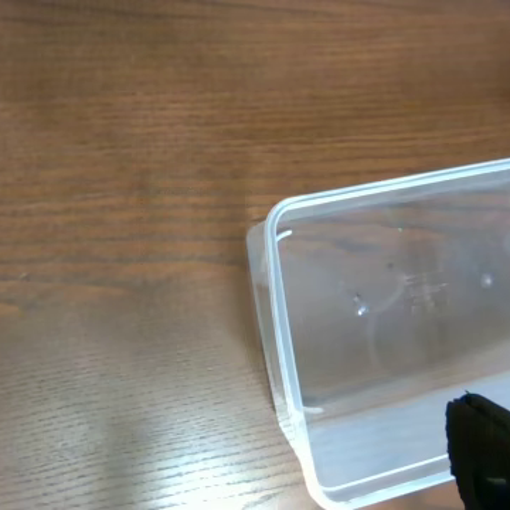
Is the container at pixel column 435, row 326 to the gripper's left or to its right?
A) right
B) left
A) right

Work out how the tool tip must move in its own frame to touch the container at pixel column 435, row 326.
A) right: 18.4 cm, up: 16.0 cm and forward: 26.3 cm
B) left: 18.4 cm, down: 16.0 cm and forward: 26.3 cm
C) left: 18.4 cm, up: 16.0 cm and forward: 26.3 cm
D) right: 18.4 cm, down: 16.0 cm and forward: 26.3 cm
D) right: 18.4 cm, down: 16.0 cm and forward: 26.3 cm

